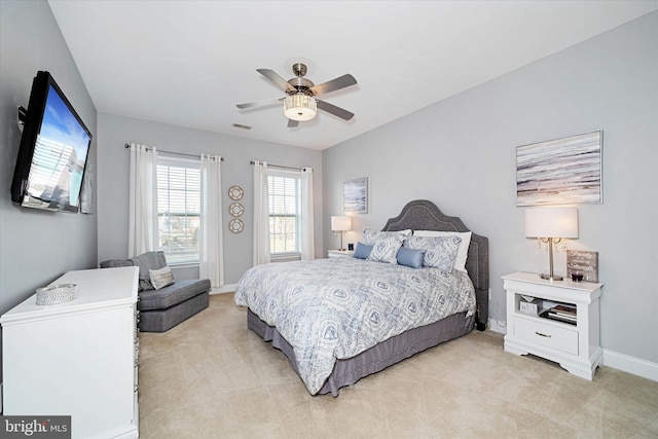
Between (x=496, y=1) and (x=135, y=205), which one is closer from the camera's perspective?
(x=496, y=1)

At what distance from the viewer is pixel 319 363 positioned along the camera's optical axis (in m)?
2.00

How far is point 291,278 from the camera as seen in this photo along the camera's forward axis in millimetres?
2797

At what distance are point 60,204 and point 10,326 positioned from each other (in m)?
1.05

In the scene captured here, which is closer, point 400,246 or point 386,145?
point 400,246

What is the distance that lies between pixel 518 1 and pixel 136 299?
334 centimetres

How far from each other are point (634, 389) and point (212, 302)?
4.84 m

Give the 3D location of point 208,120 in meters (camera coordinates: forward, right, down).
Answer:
(4.61, -1.93, -1.58)

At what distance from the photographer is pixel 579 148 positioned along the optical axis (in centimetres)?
272

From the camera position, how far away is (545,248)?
118 inches

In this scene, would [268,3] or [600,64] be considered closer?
[268,3]

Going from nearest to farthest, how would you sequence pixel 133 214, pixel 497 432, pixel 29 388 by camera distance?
pixel 29 388
pixel 497 432
pixel 133 214

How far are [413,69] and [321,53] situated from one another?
3.42 ft

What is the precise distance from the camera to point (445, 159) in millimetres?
3930

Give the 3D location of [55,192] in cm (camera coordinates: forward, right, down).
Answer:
(192, -183, -18)

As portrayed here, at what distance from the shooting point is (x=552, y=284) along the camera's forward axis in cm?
257

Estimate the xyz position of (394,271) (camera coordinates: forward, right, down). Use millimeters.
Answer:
(2949, 668, 537)

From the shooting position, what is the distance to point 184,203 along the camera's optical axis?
4961 millimetres

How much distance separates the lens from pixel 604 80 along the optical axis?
2.59 meters

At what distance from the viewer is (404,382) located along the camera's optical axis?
2.28m

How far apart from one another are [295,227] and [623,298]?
4929 millimetres

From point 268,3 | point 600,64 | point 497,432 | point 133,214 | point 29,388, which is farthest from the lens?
point 133,214

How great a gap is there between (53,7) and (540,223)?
4401mm
